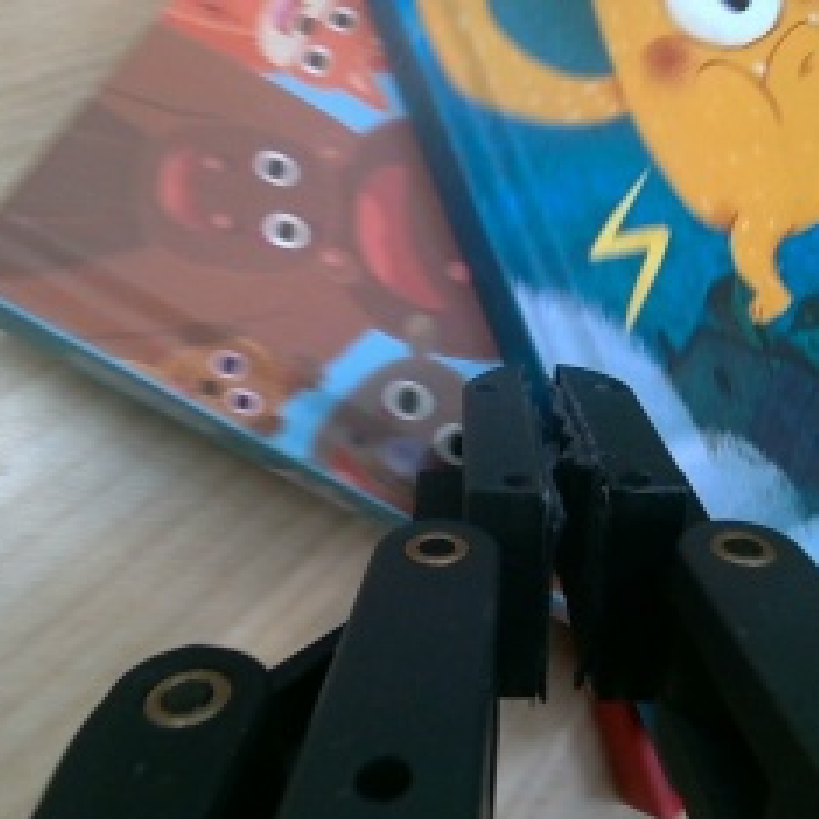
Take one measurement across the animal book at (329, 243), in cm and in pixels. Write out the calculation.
Physical size ~ 6.2 cm
Opposite edges: (77, 113), (484, 323)
Apparent size = sqrt((484 - 77)**2 + (323 - 113)**2) = 458 px
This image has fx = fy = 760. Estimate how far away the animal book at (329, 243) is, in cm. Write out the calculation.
Distance = focal length * physical size / apparent size = 760 * 6.2 / 458 = 10.3 cm
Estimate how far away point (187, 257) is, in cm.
10.0
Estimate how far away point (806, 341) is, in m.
0.13
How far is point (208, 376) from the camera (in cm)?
9.8
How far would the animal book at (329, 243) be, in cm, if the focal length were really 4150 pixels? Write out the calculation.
Distance = focal length * physical size / apparent size = 4150 * 6.2 / 458 = 56.2 cm
